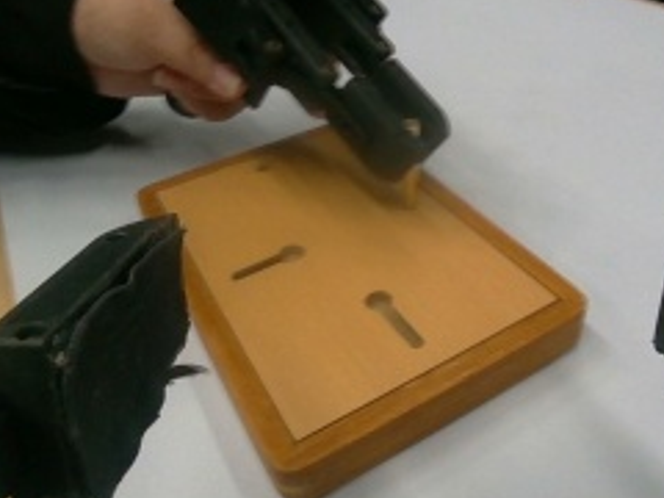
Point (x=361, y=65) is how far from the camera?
~25.2 centimeters.
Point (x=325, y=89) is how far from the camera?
~22.1 centimeters.
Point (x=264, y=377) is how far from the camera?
~19.5 centimeters.
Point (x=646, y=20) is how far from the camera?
~45.1 centimeters.
